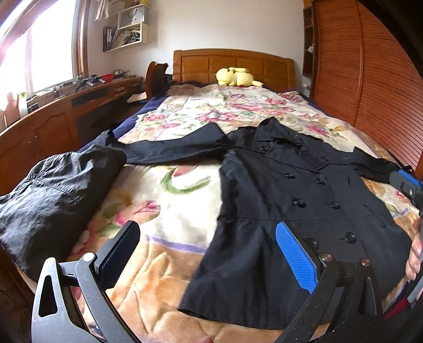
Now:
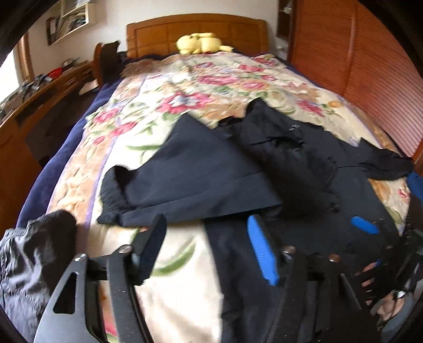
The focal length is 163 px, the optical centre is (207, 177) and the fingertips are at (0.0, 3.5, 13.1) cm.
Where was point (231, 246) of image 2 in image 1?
[234, 176]
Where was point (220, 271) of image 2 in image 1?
[224, 190]
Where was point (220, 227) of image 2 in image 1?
[229, 167]
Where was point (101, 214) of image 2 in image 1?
[148, 159]
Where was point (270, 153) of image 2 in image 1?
[272, 147]
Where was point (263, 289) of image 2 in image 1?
[253, 206]
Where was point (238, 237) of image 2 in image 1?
[239, 173]
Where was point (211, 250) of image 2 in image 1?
[221, 182]
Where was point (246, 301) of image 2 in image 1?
[239, 215]
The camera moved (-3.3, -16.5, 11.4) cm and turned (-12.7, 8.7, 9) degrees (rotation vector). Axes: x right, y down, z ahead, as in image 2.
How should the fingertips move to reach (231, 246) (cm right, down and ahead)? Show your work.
In image 1: (234, 176)
Lens distortion: small
Without the rotation = (234, 176) rotated by (12.7, -8.7, -9) degrees = (206, 137)
Shift in y = 137 − 246 = -109 px
Pixels from centre = 137 − 177 = -40 px
Depth = (focal length × move down − pixels from centre × move ahead) / shift = (163 × (-16.5) − (-40) × 11.4) / (-109) = (-2689.5 − (-456)) / (-109) = -2233.5 / (-109) = 20.5 cm
Right of the camera ≈ 3.2 cm
Down from the camera ≈ 9.3 cm
Offset = (right, down, depth) − fingertips = (3.2, 9.3, 20.5) − (0.0, 3.5, 13.1) = (3.2, 5.8, 7.4) cm
Between the fingers? no
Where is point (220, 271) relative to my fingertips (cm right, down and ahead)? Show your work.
In image 1: (224, 190)
Lens distortion: too large to triangulate
Estimated depth ≈ 18.0 cm
Right of the camera ≈ 1.6 cm
Down from the camera ≈ 11.8 cm
Offset = (right, down, depth) − fingertips = (1.6, 11.8, 18.0) − (0.0, 3.5, 13.1) = (1.6, 8.3, 4.9) cm
Between the fingers? no
